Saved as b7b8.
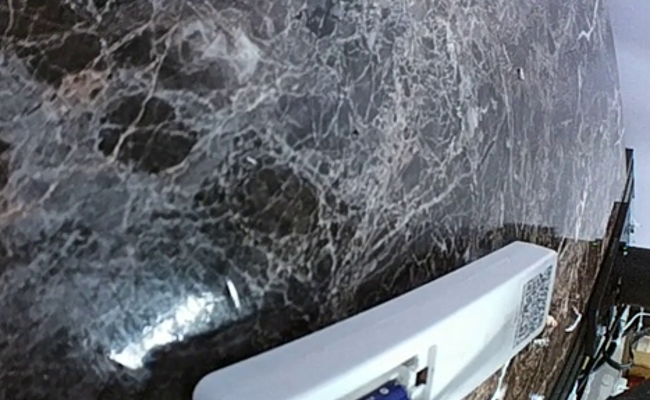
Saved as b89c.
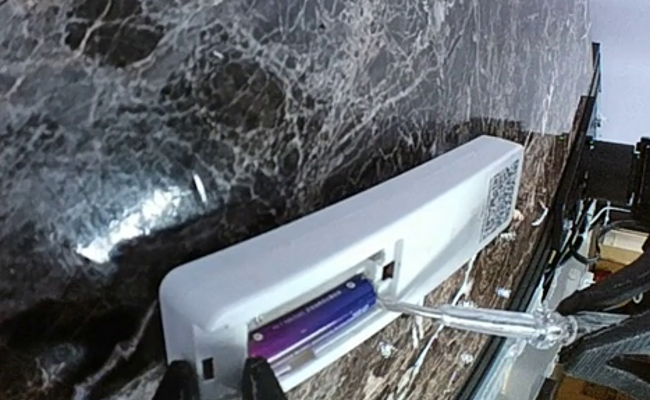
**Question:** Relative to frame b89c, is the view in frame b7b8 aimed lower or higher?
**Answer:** higher

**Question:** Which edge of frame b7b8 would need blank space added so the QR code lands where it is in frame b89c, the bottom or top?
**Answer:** bottom

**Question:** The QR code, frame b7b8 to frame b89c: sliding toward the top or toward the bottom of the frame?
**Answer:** toward the top

